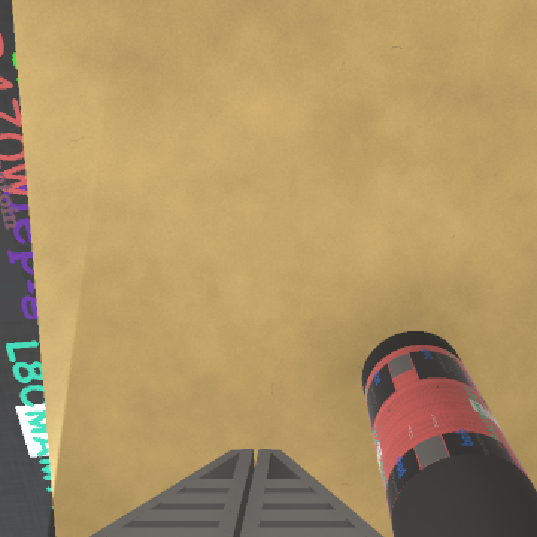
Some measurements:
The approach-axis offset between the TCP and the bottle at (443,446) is 7.5 cm.
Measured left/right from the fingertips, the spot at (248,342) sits 2.0 cm to the left.
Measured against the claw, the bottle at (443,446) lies right.
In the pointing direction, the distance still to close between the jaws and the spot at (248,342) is 16.3 cm.
